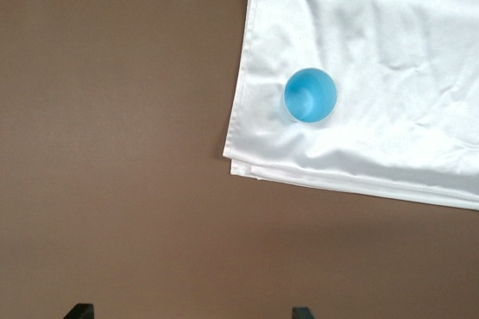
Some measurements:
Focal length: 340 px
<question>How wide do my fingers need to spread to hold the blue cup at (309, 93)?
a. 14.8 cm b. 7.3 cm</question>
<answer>b. 7.3 cm</answer>
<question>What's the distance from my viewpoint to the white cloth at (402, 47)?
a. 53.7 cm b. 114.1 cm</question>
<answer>a. 53.7 cm</answer>
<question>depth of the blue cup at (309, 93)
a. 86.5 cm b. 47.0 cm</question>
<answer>b. 47.0 cm</answer>
